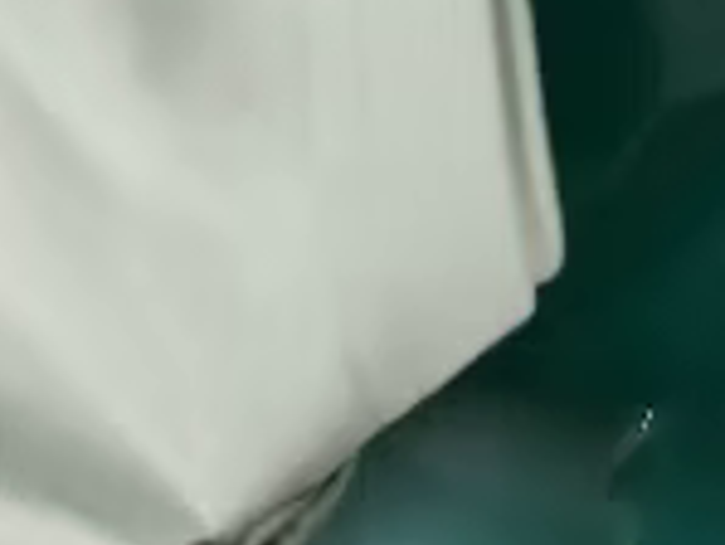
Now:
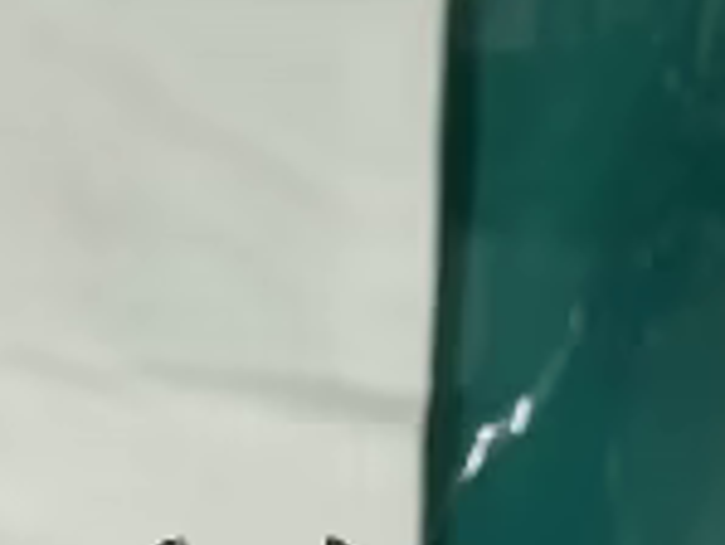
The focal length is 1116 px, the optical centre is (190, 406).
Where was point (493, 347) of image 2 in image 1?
out of view
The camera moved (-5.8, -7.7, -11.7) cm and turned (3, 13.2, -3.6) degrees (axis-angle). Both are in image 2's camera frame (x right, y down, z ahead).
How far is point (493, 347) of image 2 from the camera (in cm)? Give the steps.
Same point in image 1: out of view, so can't triangulate
Depth ~ 24.5 cm
